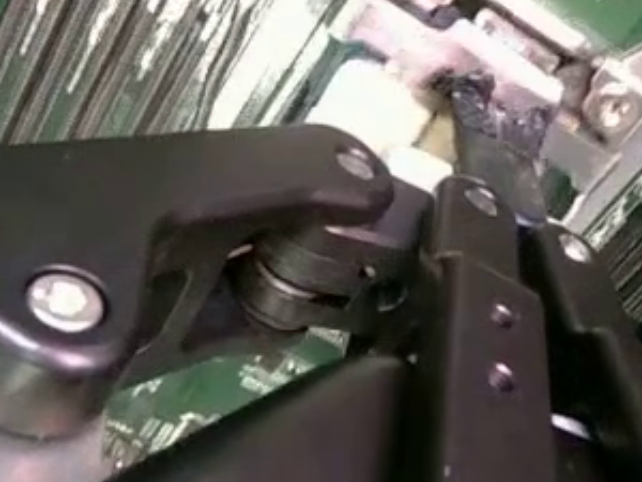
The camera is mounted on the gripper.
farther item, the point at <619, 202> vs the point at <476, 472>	the point at <619, 202>
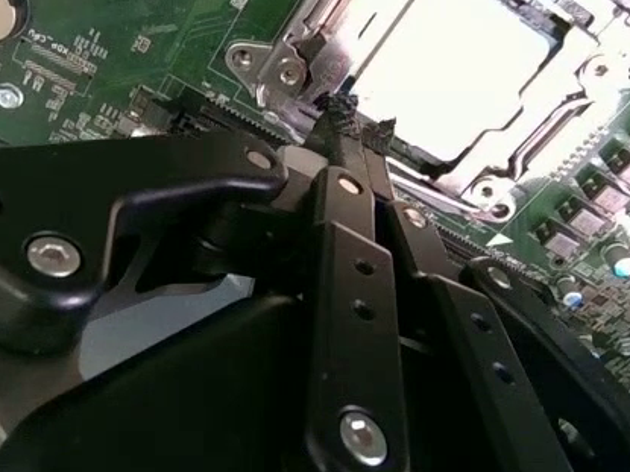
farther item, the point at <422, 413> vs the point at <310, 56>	the point at <310, 56>
